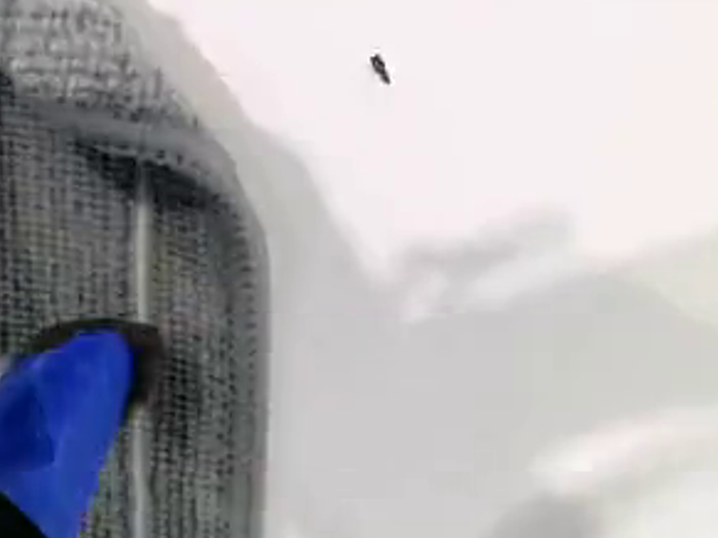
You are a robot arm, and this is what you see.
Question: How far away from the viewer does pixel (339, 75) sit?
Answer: 13.6 cm.

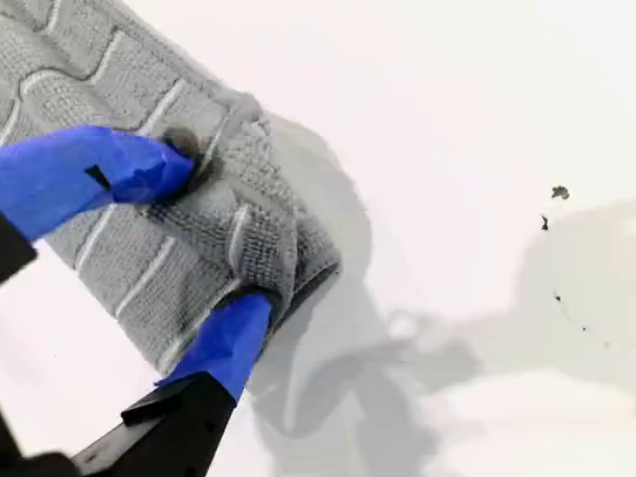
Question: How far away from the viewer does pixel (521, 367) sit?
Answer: 15.9 cm.

